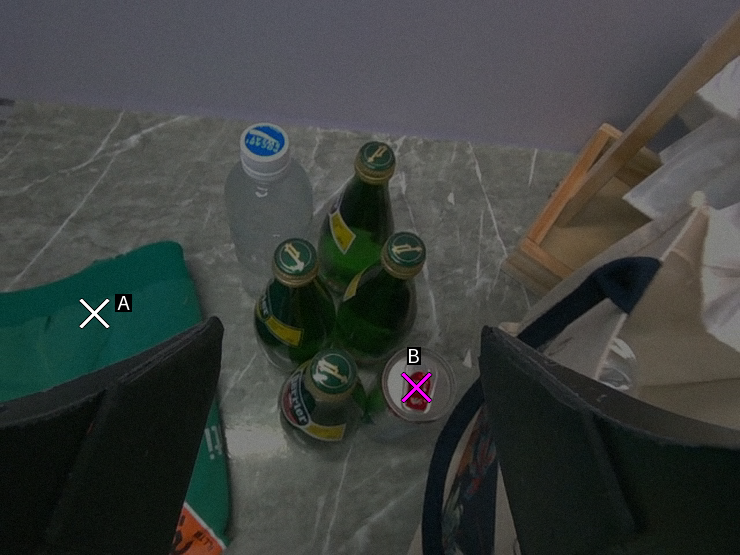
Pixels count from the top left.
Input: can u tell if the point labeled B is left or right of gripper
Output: right
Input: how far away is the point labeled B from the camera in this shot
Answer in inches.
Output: 12.0 inches
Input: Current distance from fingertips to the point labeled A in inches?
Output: 12.1 inches
